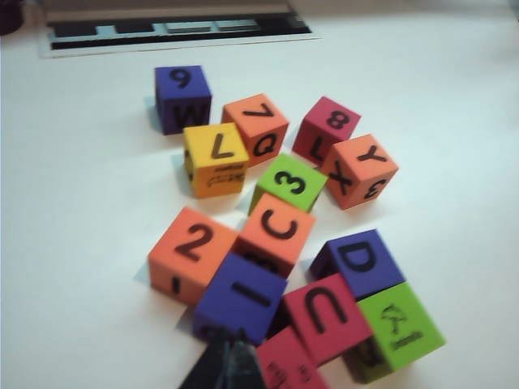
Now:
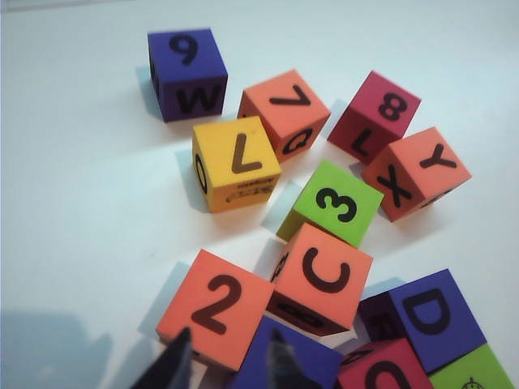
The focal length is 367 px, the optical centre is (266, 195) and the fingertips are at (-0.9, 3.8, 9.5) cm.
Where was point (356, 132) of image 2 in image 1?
[312, 140]
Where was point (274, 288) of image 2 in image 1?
[238, 234]
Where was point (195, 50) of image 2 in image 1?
[188, 79]
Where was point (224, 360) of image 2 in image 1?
[196, 276]
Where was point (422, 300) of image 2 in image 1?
[354, 248]
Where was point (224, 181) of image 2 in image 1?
[204, 163]
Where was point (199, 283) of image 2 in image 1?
[181, 228]
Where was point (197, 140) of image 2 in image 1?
[186, 138]
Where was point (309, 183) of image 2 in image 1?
[269, 168]
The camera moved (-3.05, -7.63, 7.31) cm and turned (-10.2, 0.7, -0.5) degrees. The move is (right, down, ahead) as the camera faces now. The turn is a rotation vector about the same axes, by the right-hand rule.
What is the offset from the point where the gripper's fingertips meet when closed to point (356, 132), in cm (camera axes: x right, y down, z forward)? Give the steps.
Match in image 1: (312, 140)
Lens distortion: small
Corrected for the turn = (312, 140) rotated by (10.2, -0.7, 0.5) degrees = (310, 71)
Disparity in y = 71 - 132 = -61 px
Pixels from centre = 71 - 195 = -124 px
Depth = (focal length * move down - pixels from centre * move ahead) / disparity = (367 * (-7.63) - (-124) * 7.31) / (-61) = (-2800.21 - (-906.44)) / (-61) = -1893.77 / (-61) = 31.0 cm
Right of the camera = (x - centre x) * depth / focal length = (356 - 266) * 31.0 / 367 = 7.6 cm
Down from the camera = (y - centre y) * depth / focal length = (132 - 195) * 31.0 / 367 = -5.3 cm
Offset = (right, down, depth) - fingertips = (7.6, -5.3, 31.0) - (-0.9, 3.8, 9.5) = (8.5, -9.1, 21.5) cm
Between the fingers? no
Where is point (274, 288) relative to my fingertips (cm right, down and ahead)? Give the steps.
Match in image 1: (238, 234)
Lens distortion: small
Corrected for the turn = (238, 234) rotated by (10.2, -0.7, 0.5) degrees = (234, 168)
Disparity in y = 168 - 288 = -120 px
Pixels from centre = 168 - 195 = -27 px
Depth = (focal length * move down - pixels from centre * move ahead) / disparity = (367 * (-7.63) - (-27) * 7.31) / (-120) = (-2800.21 - (-197.37)) / (-120) = -2602.84 / (-120) = 21.7 cm
Right of the camera = (x - centre x) * depth / focal length = (274 - 266) * 21.7 / 367 = 0.5 cm
Down from the camera = (y - centre y) * depth / focal length = (288 - 195) * 21.7 / 367 = 5.5 cm
Offset = (right, down, depth) - fingertips = (0.5, 5.5, 21.7) - (-0.9, 3.8, 9.5) = (1.4, 1.7, 12.2) cm
Between the fingers? no
